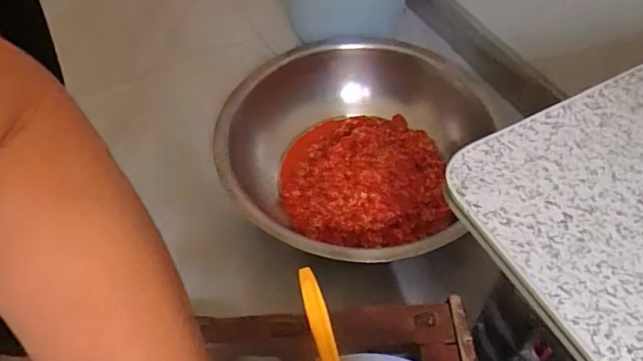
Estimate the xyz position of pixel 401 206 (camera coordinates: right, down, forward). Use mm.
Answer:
(107, 35, 678)

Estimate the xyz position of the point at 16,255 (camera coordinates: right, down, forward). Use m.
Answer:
(-0.127, 0.031, 0.213)

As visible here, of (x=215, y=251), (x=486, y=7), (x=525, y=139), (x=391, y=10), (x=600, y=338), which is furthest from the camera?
(x=391, y=10)

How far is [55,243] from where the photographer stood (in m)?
0.212

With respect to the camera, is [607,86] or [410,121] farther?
[410,121]

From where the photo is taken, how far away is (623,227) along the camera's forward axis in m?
0.354

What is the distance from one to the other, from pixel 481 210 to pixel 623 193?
0.355 ft

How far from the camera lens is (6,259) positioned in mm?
214

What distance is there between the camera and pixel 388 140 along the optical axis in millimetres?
726

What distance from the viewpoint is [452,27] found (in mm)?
986

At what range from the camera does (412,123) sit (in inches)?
32.72

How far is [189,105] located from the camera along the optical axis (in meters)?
0.890

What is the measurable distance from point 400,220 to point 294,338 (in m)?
0.281

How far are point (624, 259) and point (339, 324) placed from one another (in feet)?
0.740

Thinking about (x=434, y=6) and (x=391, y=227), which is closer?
(x=391, y=227)

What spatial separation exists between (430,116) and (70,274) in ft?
2.242

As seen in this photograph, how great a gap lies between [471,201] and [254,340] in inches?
8.71

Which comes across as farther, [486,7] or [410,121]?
[486,7]

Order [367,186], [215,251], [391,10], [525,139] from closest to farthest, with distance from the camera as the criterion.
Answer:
[525,139]
[367,186]
[215,251]
[391,10]

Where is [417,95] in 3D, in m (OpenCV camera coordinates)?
(0.153, -0.136, 0.814)

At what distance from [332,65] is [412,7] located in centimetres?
28.9

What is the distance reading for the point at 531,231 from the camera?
13.91 inches

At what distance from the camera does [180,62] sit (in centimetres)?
96.0
